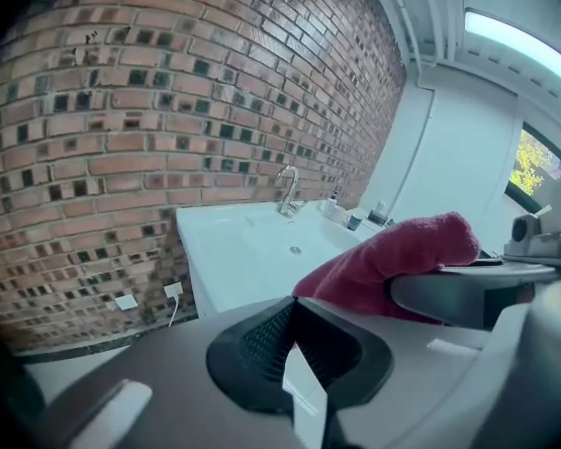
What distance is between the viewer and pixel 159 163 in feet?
1.277

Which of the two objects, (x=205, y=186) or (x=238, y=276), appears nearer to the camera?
(x=238, y=276)

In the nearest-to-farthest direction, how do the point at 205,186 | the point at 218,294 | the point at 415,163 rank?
the point at 218,294
the point at 205,186
the point at 415,163

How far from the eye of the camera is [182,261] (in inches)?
24.27

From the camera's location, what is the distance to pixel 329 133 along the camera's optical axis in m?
0.785

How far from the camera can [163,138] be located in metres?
0.360

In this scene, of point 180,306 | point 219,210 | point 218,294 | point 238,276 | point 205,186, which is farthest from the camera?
point 180,306

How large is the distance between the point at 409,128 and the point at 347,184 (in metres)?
1.055

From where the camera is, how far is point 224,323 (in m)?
0.071

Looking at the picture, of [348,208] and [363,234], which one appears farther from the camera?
[348,208]

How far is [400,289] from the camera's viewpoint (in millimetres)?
72

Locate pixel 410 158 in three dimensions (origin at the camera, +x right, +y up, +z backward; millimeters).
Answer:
(1373, 722, -1226)

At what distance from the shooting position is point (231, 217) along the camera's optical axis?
615 millimetres

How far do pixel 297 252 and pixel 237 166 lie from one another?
42.9 cm

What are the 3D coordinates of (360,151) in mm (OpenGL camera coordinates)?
(662, 625, -1114)

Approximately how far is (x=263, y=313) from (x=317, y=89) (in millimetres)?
865

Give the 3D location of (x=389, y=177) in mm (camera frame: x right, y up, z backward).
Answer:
(1210, 537, -1427)

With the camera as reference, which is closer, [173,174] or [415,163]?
[173,174]

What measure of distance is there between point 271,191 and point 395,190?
1474 mm

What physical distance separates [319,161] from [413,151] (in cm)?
127.6

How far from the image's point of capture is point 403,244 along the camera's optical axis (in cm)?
7.2

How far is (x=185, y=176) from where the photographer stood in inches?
18.35

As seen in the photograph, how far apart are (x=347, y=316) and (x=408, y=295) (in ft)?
0.131
